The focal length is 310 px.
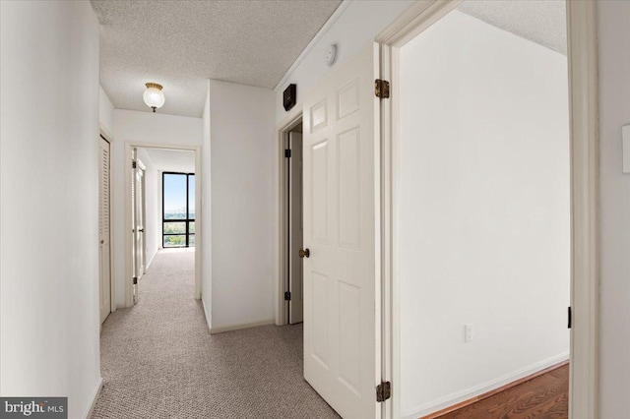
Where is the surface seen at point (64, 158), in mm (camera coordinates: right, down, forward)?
(-1197, -242, 1481)

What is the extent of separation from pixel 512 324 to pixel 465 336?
1.56 ft

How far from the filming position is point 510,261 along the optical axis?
2158 millimetres

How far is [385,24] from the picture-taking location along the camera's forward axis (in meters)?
1.53

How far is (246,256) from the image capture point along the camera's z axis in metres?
3.30

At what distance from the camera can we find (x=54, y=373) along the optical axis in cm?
132

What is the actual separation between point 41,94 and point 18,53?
23 centimetres

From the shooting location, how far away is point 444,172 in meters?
1.89

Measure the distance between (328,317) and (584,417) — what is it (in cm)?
135

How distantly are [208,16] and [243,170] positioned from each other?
4.90ft

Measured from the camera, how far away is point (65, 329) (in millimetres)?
1467

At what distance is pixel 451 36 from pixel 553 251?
1768 mm

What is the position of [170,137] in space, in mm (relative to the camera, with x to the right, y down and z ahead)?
(-1948, -977, 4188)

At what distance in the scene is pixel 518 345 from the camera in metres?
2.19

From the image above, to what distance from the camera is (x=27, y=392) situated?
3.54ft

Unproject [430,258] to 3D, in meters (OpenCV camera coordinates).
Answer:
(0.69, 0.29, 1.84)

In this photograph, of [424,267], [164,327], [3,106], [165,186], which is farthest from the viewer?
[165,186]

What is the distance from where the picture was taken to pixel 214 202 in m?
3.16

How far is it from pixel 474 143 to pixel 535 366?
169cm

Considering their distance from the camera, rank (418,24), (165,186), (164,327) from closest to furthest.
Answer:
1. (418,24)
2. (164,327)
3. (165,186)

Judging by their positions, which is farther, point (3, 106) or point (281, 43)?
point (281, 43)

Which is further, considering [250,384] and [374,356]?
[250,384]

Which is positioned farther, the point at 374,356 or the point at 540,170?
the point at 540,170
